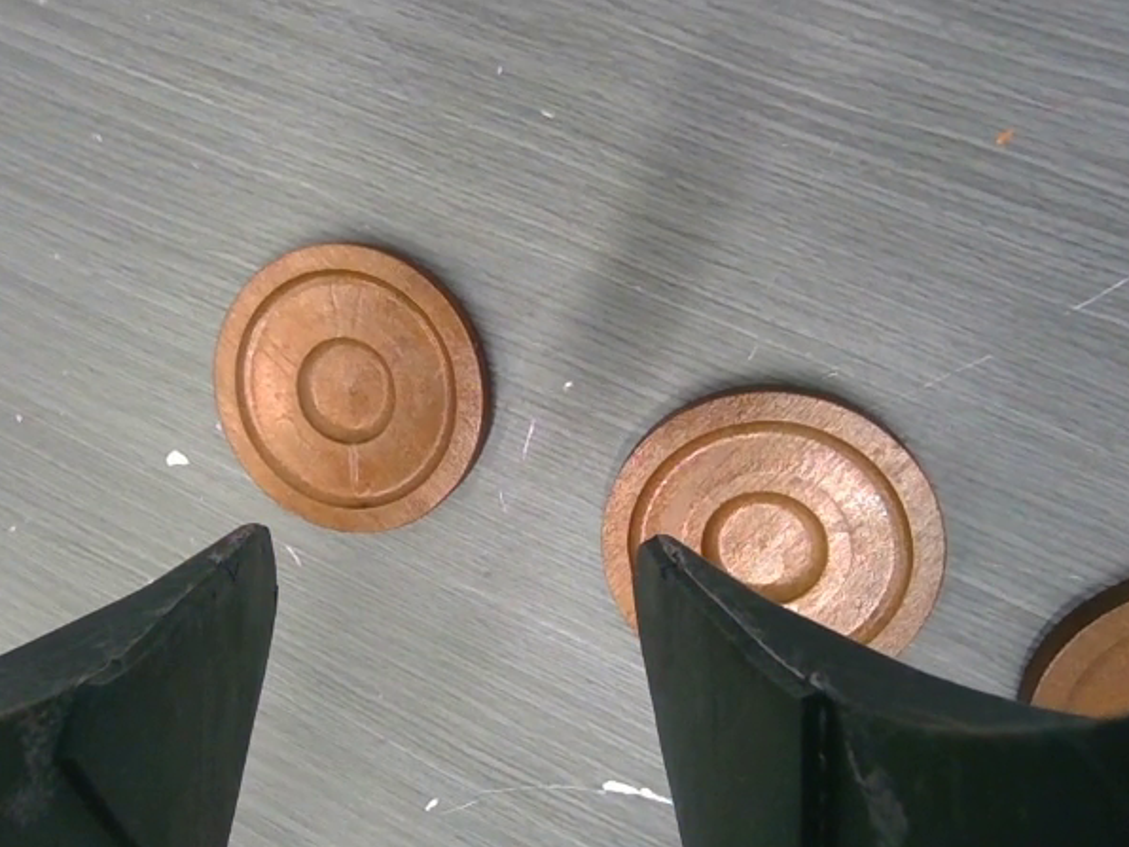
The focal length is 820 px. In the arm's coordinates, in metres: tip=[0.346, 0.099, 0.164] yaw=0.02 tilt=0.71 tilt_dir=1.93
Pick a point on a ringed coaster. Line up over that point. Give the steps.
Ringed coaster: at (347, 372)
Going straight down, the gripper lands at: (576, 413)
Gap right in the image ≈ -0.086 m
Gap up in the image ≈ 0.013 m
Image right, in the arm's axes = (cos(yaw), sin(yaw)) = (cos(0.02), sin(0.02)) = (1.000, 0.020)
Image up, in the arm's axes = (-sin(yaw), cos(yaw)) = (-0.020, 1.000)
Move = gap right * image right + gap up * image up = -0.086 * (1.000, 0.020) + 0.013 * (-0.020, 1.000) = (-0.086, 0.011) m
Target = tip + move = (0.346, 0.099) + (-0.086, 0.011) = (0.260, 0.110) m
Distance to move = sqrt((-0.086)^2 + 0.011^2) = 0.087 m
Lined up already (within 0.02 m)? 0.087 >= 0.02, so no
